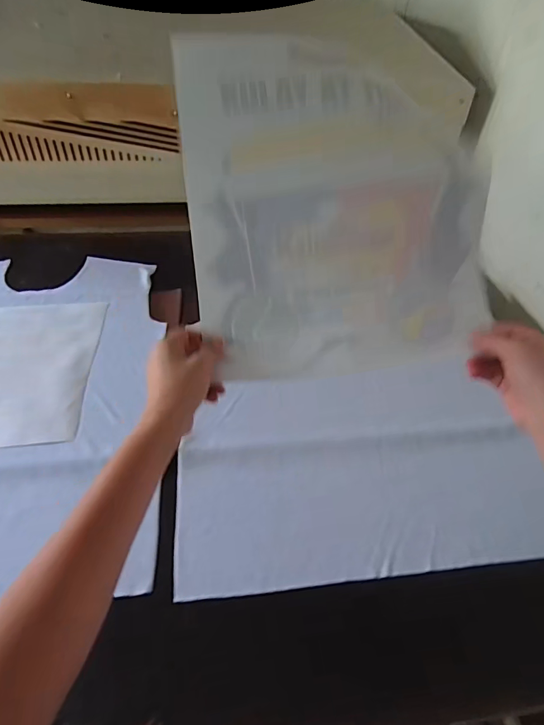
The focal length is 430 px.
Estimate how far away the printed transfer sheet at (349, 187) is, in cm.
44.6
